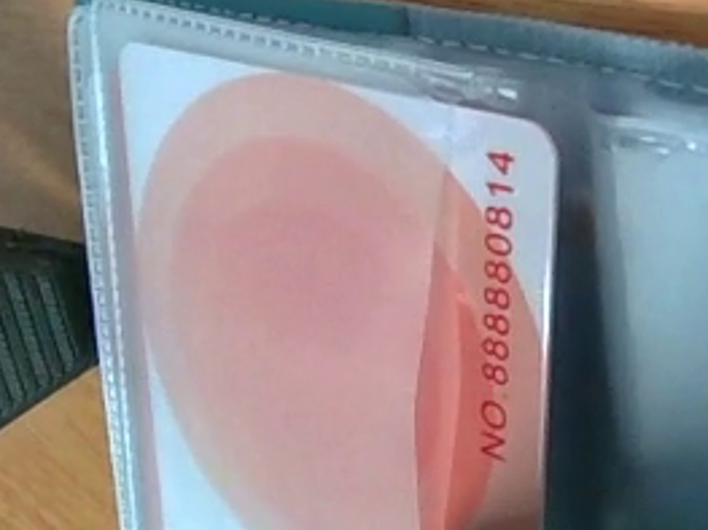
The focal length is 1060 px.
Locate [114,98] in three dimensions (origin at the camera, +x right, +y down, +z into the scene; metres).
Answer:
(-0.025, -0.018, 0.118)

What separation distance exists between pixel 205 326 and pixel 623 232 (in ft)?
0.17

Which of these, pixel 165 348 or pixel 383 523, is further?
pixel 165 348

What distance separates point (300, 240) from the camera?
10.0 cm

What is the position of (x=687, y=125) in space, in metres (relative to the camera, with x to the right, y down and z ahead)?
(0.023, -0.010, 0.072)

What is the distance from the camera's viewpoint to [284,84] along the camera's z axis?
0.318 feet

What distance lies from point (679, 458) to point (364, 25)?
50mm

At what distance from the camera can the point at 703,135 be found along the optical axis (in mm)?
71

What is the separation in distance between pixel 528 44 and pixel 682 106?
0.02 m

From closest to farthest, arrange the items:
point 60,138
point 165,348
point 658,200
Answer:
point 658,200 → point 165,348 → point 60,138

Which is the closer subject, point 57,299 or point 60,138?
point 57,299

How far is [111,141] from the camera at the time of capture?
0.395 ft

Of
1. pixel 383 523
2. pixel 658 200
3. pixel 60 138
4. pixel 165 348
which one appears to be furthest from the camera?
pixel 60 138

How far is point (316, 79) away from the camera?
93mm

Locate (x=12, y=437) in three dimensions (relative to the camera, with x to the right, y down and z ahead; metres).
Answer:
(-0.063, 0.032, 0.211)

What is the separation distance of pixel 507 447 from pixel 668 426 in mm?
14

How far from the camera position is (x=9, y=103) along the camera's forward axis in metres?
0.17

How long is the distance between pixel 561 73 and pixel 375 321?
28 mm

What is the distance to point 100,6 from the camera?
0.383ft

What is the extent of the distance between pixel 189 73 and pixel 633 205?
49mm

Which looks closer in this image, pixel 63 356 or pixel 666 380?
pixel 666 380

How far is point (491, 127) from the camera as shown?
0.08 meters

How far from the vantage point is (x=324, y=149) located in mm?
95
